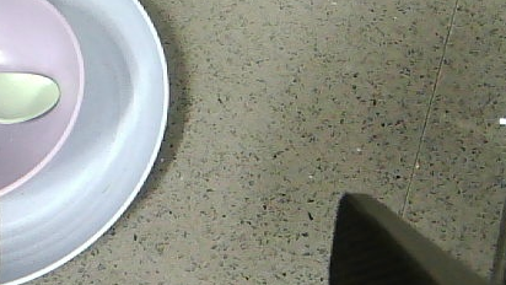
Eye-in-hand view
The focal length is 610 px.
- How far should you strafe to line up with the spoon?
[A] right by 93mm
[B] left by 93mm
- [B]
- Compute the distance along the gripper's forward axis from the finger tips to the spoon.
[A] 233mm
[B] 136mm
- [A]
